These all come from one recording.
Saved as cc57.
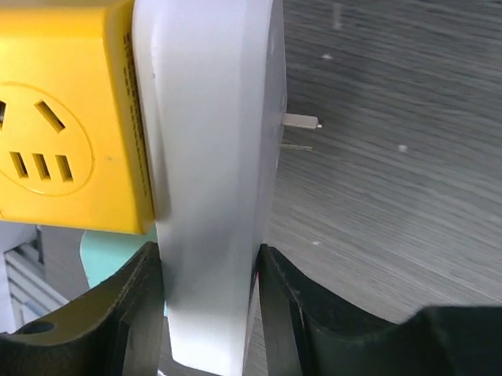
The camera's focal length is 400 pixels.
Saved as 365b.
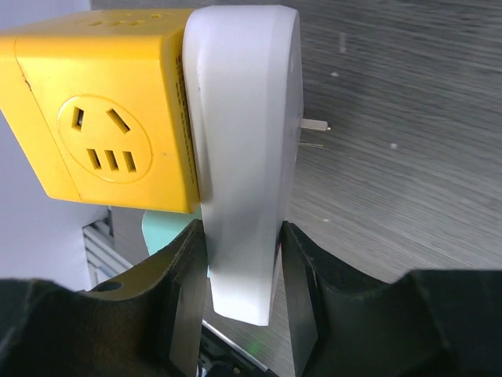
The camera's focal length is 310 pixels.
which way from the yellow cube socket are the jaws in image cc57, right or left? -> right
